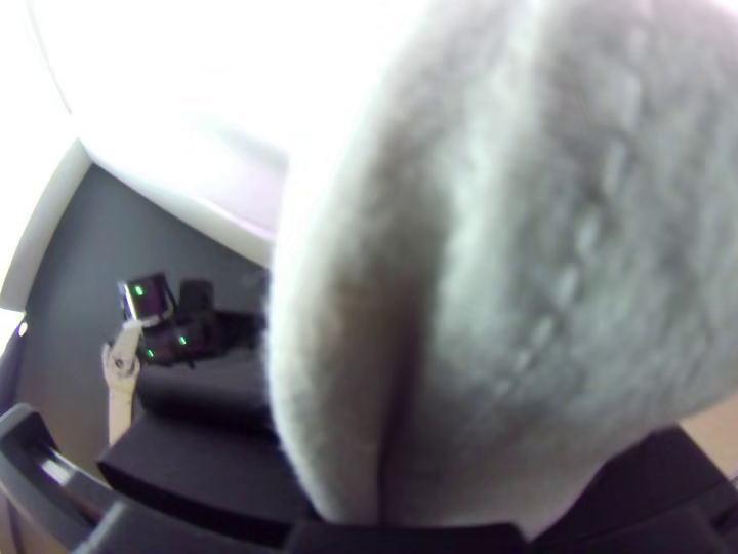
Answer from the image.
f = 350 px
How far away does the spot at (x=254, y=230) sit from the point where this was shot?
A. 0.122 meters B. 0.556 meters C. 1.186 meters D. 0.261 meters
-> C. 1.186 meters
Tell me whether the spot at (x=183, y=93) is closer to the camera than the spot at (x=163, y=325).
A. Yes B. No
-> B. No
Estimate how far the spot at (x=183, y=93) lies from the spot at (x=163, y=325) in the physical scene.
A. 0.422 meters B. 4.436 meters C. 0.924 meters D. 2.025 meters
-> A. 0.422 meters
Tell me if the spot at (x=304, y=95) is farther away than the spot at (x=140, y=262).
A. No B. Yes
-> A. No
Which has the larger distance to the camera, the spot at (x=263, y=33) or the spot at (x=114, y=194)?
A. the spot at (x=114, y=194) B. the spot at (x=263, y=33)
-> A. the spot at (x=114, y=194)
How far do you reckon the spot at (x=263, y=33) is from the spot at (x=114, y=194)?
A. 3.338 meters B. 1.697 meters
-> B. 1.697 meters
